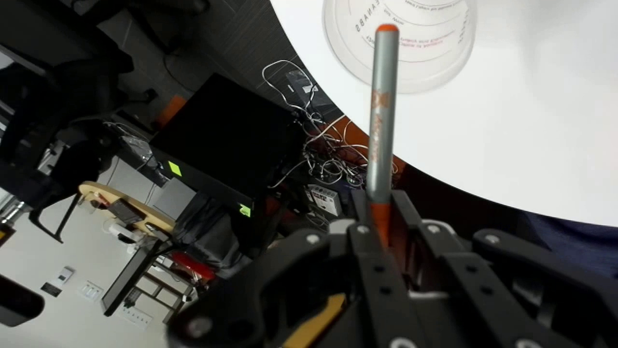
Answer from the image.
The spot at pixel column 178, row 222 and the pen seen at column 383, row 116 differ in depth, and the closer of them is the pen seen at column 383, row 116.
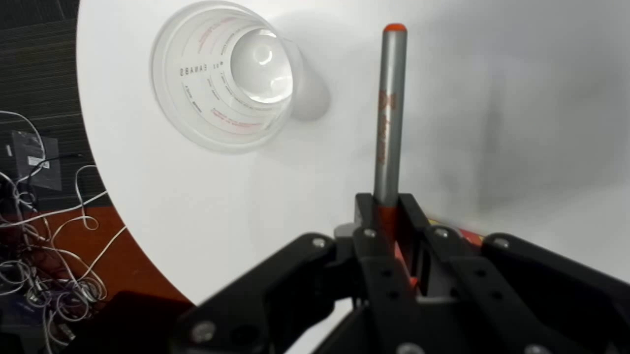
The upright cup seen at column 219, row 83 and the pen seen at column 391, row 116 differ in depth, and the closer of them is the pen.
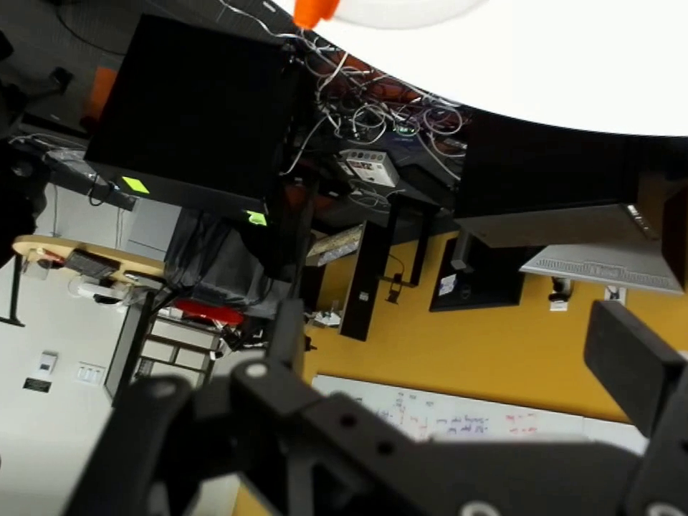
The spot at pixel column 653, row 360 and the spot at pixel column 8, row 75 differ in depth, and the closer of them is the spot at pixel column 653, row 360.
